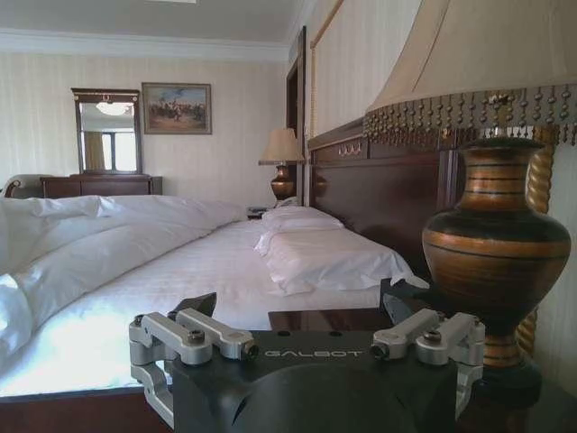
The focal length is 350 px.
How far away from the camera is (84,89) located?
13.020 ft

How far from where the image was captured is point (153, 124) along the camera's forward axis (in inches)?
164.12

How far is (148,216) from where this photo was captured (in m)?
1.51

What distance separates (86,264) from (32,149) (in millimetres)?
3914

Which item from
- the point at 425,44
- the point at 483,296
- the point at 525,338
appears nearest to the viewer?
the point at 425,44

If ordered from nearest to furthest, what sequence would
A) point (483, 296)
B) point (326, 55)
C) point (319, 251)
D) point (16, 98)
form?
1. point (483, 296)
2. point (319, 251)
3. point (326, 55)
4. point (16, 98)

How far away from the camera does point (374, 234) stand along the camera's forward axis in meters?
1.52

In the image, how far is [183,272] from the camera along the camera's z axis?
1.25 meters

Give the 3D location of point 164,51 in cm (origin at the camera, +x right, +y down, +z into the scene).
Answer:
(-139.5, -194.3, 407.7)

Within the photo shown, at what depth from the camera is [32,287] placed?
2.807 ft

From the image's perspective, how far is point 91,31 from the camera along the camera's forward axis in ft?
12.56

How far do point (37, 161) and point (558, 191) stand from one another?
190.32 inches

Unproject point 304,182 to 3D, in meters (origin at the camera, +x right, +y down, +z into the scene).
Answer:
(0.181, -0.335, 3.267)

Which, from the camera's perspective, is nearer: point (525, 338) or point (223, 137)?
point (525, 338)

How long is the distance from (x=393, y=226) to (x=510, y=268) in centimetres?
85.7

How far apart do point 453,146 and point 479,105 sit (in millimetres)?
533

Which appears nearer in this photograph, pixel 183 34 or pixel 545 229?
pixel 545 229

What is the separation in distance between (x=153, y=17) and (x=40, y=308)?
140.20 inches

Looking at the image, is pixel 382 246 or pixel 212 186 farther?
pixel 212 186

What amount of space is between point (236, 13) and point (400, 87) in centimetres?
355.2

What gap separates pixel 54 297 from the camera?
2.973 ft

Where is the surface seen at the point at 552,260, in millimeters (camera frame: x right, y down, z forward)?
(357, 55, 467)

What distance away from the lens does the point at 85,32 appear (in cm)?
385.5
